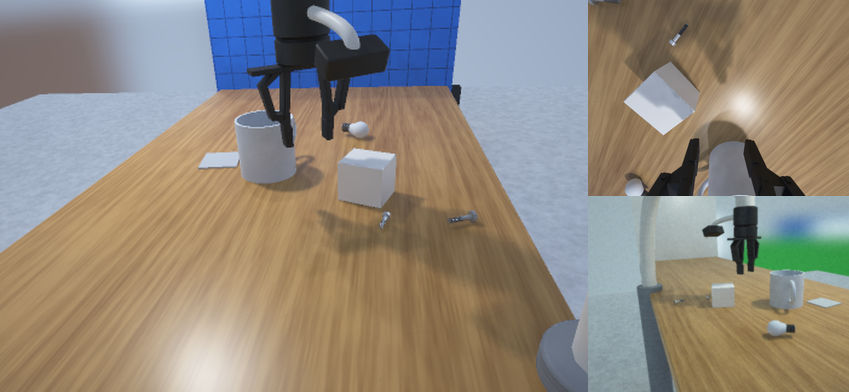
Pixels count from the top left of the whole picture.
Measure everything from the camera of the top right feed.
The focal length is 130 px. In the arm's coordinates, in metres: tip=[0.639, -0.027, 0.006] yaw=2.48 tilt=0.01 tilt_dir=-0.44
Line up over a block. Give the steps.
Block: pixel (664, 98)
Going straight down, the gripper lands at: (719, 106)
Offset right in the picture ≈ -0.062 m
Offset up in the picture ≈ 0.039 m
Picture right, in the arm's axes = (cos(yaw), sin(yaw)) = (cos(2.48), sin(2.48)) = (-0.789, 0.614)
Picture up, in the arm's axes = (-sin(yaw), cos(yaw)) = (-0.614, -0.789)
Move = offset right * picture right + offset up * picture up = -0.062 * (-0.789, 0.614) + 0.039 * (-0.614, -0.789) = (0.025, -0.069) m
New position = tip + move = (0.639, -0.027) + (0.025, -0.069) = (0.664, -0.096) m
Distance to move = sqrt(0.025^2 + (-0.069)^2) = 0.073 m
Already lined up (within 0.02 m)? 0.073 >= 0.02, so no
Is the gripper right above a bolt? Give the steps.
Bolt: pixel (678, 35)
Going straight down, the gripper lands at: (719, 106)
Offset right in the picture ≈ -0.054 m
Offset up in the picture ≈ 0.101 m
Picture right, in the arm's axes = (cos(yaw), sin(yaw)) = (cos(2.48), sin(2.48)) = (-0.789, 0.614)
Picture up, in the arm's axes = (-sin(yaw), cos(yaw)) = (-0.614, -0.789)
Move = offset right * picture right + offset up * picture up = -0.054 * (-0.789, 0.614) + 0.101 * (-0.614, -0.789) = (-0.019, -0.113) m
New position = tip + move = (0.639, -0.027) + (-0.019, -0.113) = (0.620, -0.140) m
Distance to move = sqrt((-0.019)^2 + (-0.113)^2) = 0.115 m
Lined up (within 0.02 m)? 0.115 >= 0.02, so no
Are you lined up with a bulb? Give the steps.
Bulb: pixel (635, 188)
Going straight down, the gripper lands at: (719, 106)
Offset right in the picture ≈ -0.155 m
Offset up in the picture ≈ -0.172 m
Picture right, in the arm's axes = (cos(yaw), sin(yaw)) = (cos(2.48), sin(2.48)) = (-0.789, 0.614)
Picture up, in the arm's axes = (-sin(yaw), cos(yaw)) = (-0.614, -0.789)
Move = offset right * picture right + offset up * picture up = -0.155 * (-0.789, 0.614) + (-0.172) * (-0.614, -0.789) = (0.228, 0.041) m
New position = tip + move = (0.639, -0.027) + (0.228, 0.041) = (0.867, 0.014) m
Distance to move = sqrt(0.228^2 + 0.041^2) = 0.232 m
Lined up (within 0.02 m)? 0.232 >= 0.02, so no
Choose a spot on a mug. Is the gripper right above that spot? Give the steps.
Mug: pixel (728, 172)
Going straight down, the gripper lands at: (719, 106)
Offset right in the picture ≈ 0.013 m
Offset up in the picture ≈ -0.071 m
Picture right, in the arm's axes = (cos(yaw), sin(yaw)) = (cos(2.48), sin(2.48)) = (-0.789, 0.614)
Picture up, in the arm's axes = (-sin(yaw), cos(yaw)) = (-0.614, -0.789)
Move = offset right * picture right + offset up * picture up = 0.013 * (-0.789, 0.614) + (-0.071) * (-0.614, -0.789) = (0.033, 0.064) m
New position = tip + move = (0.639, -0.027) + (0.033, 0.064) = (0.672, 0.037) m
Distance to move = sqrt(0.033^2 + 0.064^2) = 0.072 m
Lined up (within 0.02 m)? 0.072 >= 0.02, so no
